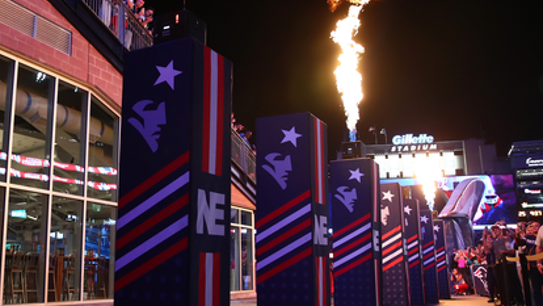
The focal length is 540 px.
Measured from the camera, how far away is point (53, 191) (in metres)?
9.57

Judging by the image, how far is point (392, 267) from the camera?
38.3 feet

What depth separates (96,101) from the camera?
11.1 metres

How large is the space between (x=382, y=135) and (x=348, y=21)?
55880mm

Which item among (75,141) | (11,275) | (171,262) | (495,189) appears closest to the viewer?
(171,262)

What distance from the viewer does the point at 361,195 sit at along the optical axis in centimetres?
902

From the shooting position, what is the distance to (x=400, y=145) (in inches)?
2676

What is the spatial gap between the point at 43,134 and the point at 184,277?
7226mm

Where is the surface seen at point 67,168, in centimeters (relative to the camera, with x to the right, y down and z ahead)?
(-395, 31, 1006)

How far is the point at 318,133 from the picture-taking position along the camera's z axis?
252 inches

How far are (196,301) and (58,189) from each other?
23.3 feet

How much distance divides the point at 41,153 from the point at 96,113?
1942 mm

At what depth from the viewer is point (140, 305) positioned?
3649 mm

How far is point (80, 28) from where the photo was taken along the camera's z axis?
10481 millimetres

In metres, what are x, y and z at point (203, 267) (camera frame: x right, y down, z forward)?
(-0.47, 0.79, 3.73)

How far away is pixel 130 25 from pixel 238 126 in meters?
6.49

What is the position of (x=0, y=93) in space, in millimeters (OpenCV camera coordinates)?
(-4658, -1020, 8736)

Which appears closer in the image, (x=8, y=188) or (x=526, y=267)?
(x=526, y=267)

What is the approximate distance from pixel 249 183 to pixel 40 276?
9885 mm

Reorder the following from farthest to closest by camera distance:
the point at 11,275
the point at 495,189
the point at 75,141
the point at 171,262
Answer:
1. the point at 495,189
2. the point at 75,141
3. the point at 11,275
4. the point at 171,262

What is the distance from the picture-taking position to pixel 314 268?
586 centimetres

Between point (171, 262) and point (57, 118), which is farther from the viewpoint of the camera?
point (57, 118)

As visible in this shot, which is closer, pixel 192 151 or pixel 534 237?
pixel 192 151
